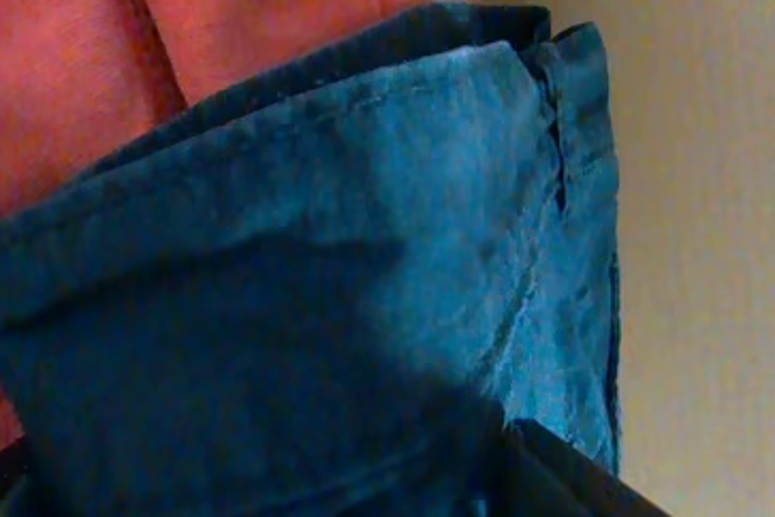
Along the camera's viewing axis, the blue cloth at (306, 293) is 8.1 cm out.
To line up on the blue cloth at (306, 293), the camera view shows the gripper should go up.
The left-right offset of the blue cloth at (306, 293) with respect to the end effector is 0.2 cm right.
